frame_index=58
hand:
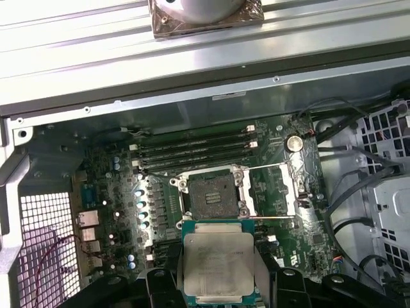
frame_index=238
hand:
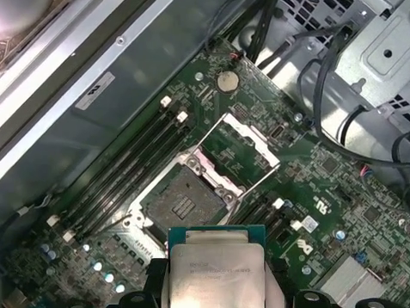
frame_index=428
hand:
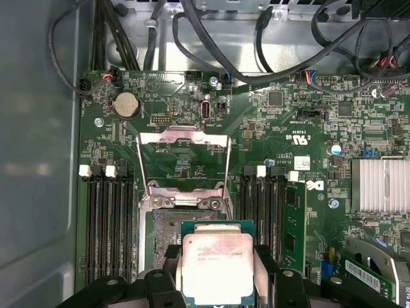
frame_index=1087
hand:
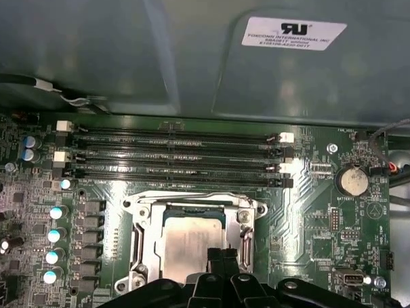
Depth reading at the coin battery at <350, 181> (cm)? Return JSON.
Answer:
{"answer_cm": 18.9}
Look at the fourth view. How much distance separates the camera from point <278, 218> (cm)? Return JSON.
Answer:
{"answer_cm": 19.0}
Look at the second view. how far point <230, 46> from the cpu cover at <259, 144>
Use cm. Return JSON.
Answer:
{"answer_cm": 9.6}
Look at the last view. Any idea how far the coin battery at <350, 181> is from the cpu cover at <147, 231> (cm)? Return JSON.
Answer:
{"answer_cm": 14.6}
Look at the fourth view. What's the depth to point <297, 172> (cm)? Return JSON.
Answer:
{"answer_cm": 19.4}
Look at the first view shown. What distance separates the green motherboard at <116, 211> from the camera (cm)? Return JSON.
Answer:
{"answer_cm": 32.0}
